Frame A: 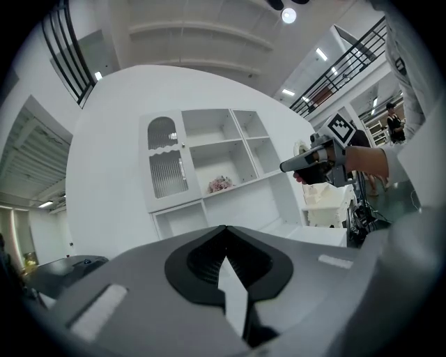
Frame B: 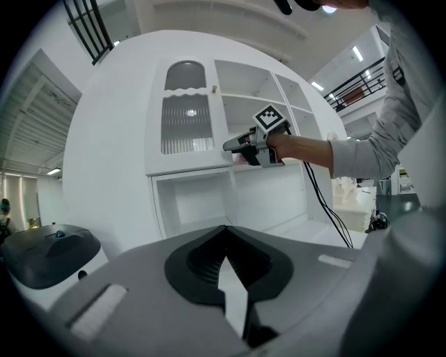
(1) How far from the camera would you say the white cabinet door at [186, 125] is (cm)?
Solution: 34cm
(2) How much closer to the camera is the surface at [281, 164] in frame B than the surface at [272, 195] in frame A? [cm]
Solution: 72cm
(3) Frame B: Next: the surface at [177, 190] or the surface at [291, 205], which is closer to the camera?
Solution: The surface at [177, 190]
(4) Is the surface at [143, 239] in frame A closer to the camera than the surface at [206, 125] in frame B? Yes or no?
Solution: No
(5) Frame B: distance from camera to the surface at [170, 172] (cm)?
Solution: 32cm
